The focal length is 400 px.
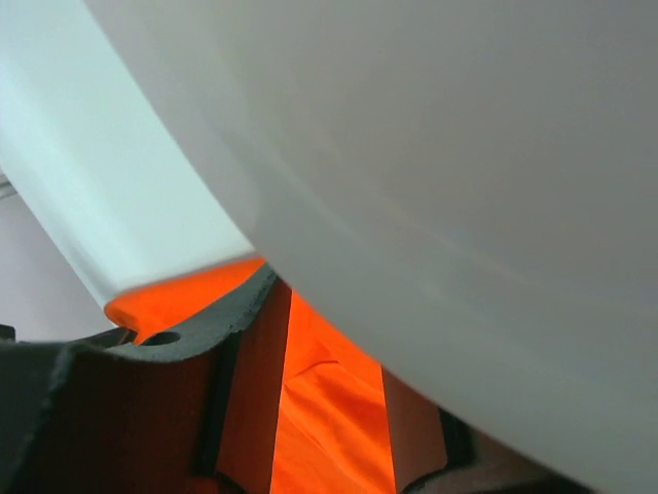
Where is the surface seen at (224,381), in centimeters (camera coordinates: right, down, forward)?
(-2.1, 2.3, 7.8)

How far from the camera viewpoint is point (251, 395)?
95 mm

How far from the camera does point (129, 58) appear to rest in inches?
11.50

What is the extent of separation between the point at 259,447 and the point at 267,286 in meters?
0.04

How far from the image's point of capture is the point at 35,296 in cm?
71.8

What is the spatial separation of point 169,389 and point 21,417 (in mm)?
24

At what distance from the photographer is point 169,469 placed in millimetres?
58

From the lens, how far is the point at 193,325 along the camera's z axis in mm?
89

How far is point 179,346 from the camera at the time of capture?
75 mm

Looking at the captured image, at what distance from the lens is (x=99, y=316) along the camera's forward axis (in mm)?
628

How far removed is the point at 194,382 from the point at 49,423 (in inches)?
1.20

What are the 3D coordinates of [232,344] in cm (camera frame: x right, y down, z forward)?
(-2.0, 1.7, 8.1)

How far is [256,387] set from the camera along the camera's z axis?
0.10m

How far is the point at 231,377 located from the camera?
80 mm

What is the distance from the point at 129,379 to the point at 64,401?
0.033 feet

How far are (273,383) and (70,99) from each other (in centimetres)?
39.5

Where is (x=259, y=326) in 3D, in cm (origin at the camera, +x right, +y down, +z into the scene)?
(-1.7, 1.6, 9.8)
